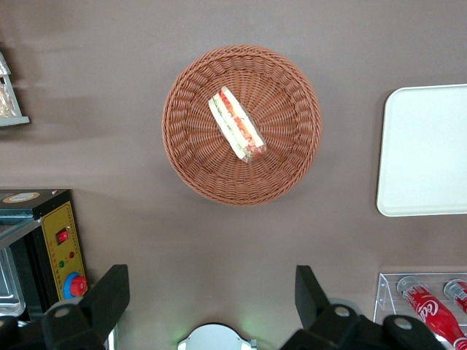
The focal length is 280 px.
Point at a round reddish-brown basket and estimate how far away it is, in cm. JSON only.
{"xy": [190, 146], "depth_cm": 57.5}
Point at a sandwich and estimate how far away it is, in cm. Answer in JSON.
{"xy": [236, 125], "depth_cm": 47.3}
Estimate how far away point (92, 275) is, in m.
0.685
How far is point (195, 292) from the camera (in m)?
0.688
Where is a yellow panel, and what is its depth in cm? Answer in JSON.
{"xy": [55, 247], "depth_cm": 56.0}
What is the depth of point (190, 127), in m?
0.564
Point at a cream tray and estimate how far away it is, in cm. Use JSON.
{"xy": [427, 150], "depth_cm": 57.0}
